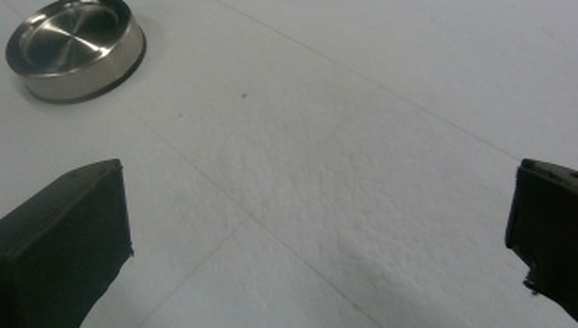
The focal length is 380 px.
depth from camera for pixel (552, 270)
7.9 centimeters
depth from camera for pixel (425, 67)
19.9 centimeters
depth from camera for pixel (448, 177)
16.5 centimeters
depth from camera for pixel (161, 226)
16.3 centimeters
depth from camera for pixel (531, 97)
18.4 centimeters
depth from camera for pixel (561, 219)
7.5 centimeters
